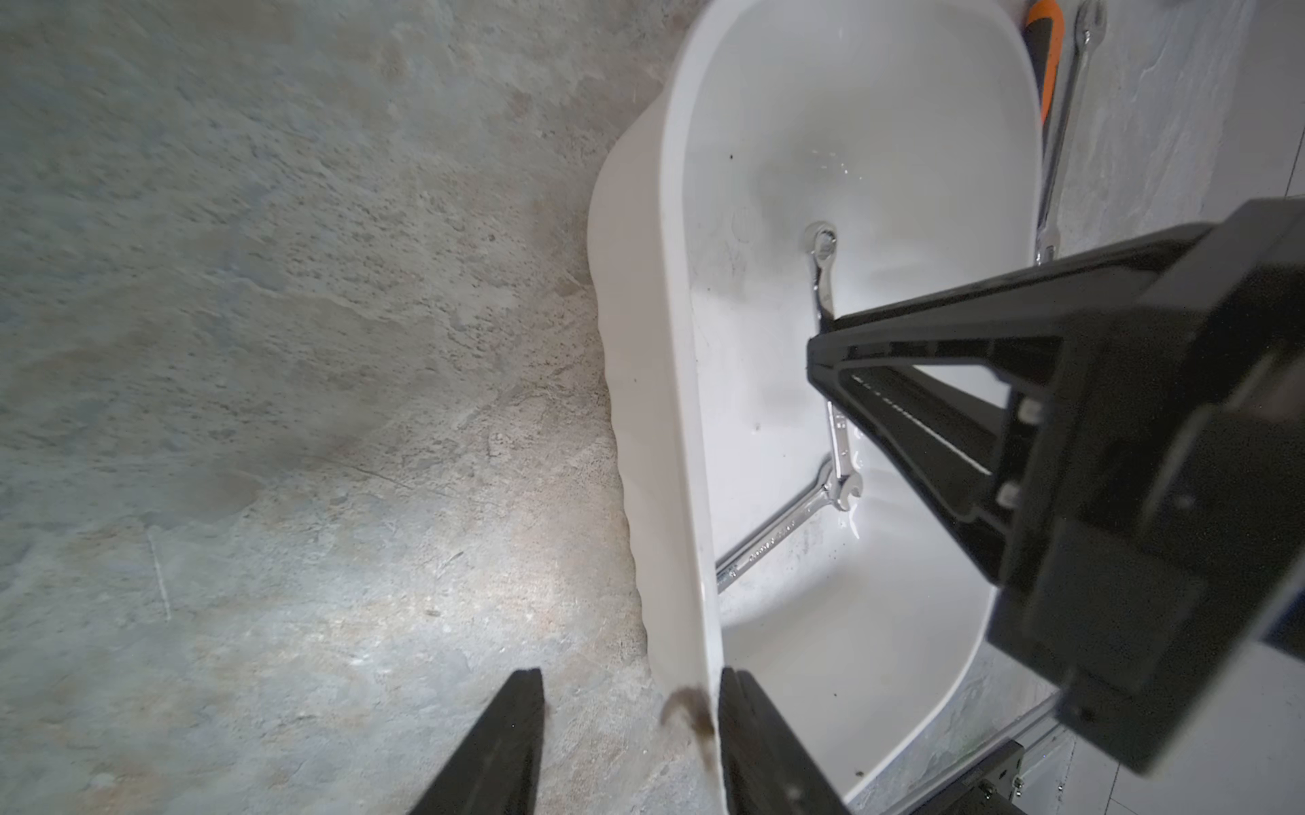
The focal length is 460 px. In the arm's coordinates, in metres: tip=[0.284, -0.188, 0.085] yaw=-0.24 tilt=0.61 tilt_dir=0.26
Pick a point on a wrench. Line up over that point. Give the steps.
Wrench: at (1089, 43)
Where the gripper would land: (528, 536)
Error right in the picture ≈ 0.355 m
Error up in the picture ≈ 0.224 m
Picture right, in the arm's axes = (cos(yaw), sin(yaw)) = (cos(-0.24), sin(-0.24)) = (0.971, -0.238)
Picture up, in the arm's axes = (-sin(yaw), cos(yaw)) = (0.238, 0.971)
Move = error right × picture right + error up × picture up = 0.355 × (0.971, -0.238) + 0.224 × (0.238, 0.971) = (0.398, 0.133) m
Target = tip + move = (0.284, -0.188) + (0.398, 0.133) = (0.682, -0.055) m
Length of the move = √(0.398² + 0.133²) = 0.420 m
Already lined up (within 0.02 m)? 0.420 ≥ 0.02, so no
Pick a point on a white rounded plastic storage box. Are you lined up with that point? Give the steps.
White rounded plastic storage box: at (854, 114)
Where the gripper would land: (528, 536)
Error right in the picture ≈ 0.119 m
Error up in the picture ≈ 0.137 m
Picture right, in the arm's axes = (cos(yaw), sin(yaw)) = (cos(-0.24), sin(-0.24)) = (0.971, -0.238)
Picture up, in the arm's axes = (-sin(yaw), cos(yaw)) = (0.238, 0.971)
Move = error right × picture right + error up × picture up = 0.119 × (0.971, -0.238) + 0.137 × (0.238, 0.971) = (0.148, 0.105) m
Target = tip + move = (0.284, -0.188) + (0.148, 0.105) = (0.432, -0.083) m
Length of the move = √(0.148² + 0.105²) = 0.181 m
Lined up (within 0.02 m)? 0.181 ≥ 0.02, so no
